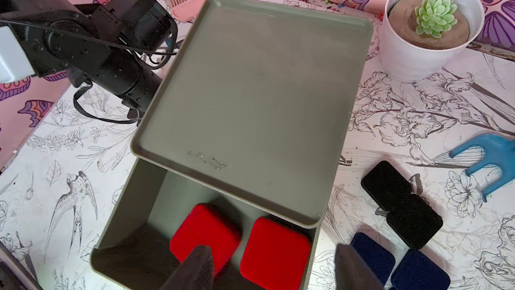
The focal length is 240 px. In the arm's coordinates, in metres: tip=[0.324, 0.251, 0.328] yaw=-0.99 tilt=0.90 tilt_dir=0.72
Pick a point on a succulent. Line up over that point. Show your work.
Succulent: at (435, 18)
Spot straight below the gripper: (300, 248)
Gap right in the image ~ 0.199 m
Gap up in the image ~ 0.274 m
Image right, in the arm's axes = (cos(yaw), sin(yaw)) = (cos(-0.99), sin(-0.99)) = (0.549, -0.836)
Image up, in the arm's axes = (-sin(yaw), cos(yaw)) = (0.836, 0.549)
Move = gap right * image right + gap up * image up = 0.199 * (0.549, -0.836) + 0.274 * (0.836, 0.549) = (0.338, -0.016) m
Target = tip + move = (0.324, 0.251) + (0.338, -0.016) = (0.662, 0.235) m
Distance to move = sqrt(0.338**2 + (-0.016)**2) = 0.338 m
Lined up before the move (within 0.02 m)? 0.338 >= 0.02, so no
